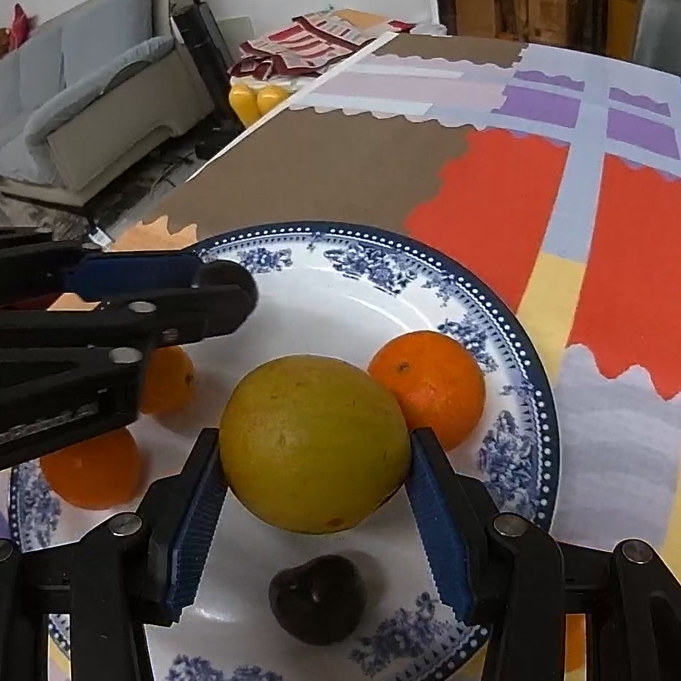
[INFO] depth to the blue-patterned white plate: 199 millimeters
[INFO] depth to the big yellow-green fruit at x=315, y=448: 94 millimeters
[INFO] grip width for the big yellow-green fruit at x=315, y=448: 45 millimeters
